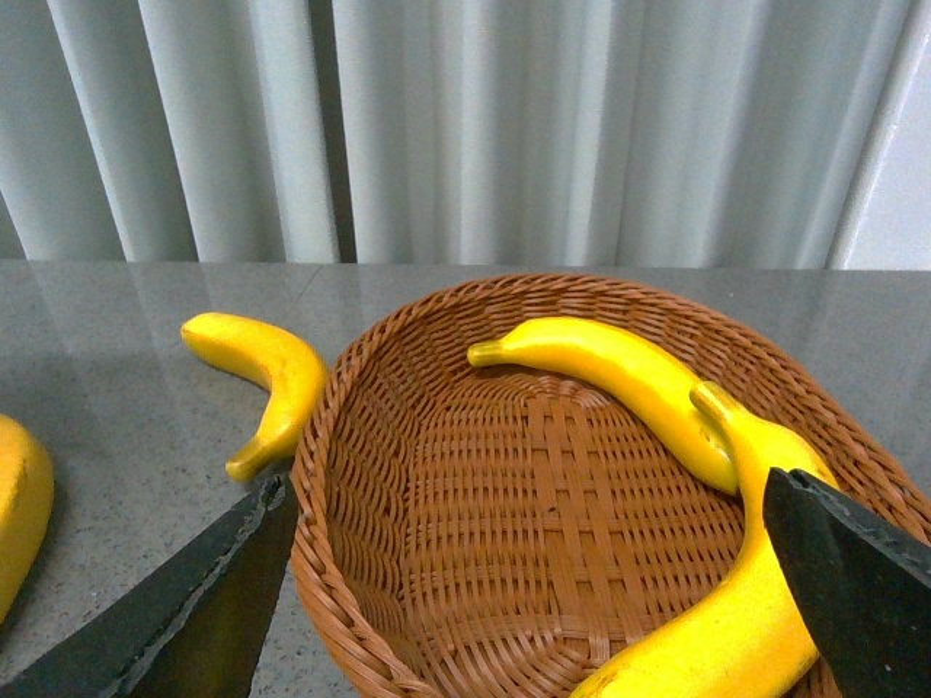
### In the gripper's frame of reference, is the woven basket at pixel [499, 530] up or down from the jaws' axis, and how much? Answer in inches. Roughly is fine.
The up/down offset of the woven basket at pixel [499, 530] from the tool axis, in the gripper frame, is 6 inches down.

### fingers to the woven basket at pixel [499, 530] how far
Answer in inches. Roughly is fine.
The woven basket at pixel [499, 530] is 8 inches away.

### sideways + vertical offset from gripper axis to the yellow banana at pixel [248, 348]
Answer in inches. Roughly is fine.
Aligning the claw with the yellow banana at pixel [248, 348] in the gripper frame takes 6 inches to the left and 5 inches down.

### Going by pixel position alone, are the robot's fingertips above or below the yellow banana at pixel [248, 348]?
The robot's fingertips appear below the yellow banana at pixel [248, 348] in the image.

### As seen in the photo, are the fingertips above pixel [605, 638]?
Yes.

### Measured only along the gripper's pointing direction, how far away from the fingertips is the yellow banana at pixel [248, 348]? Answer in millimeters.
Approx. 263 millimeters.

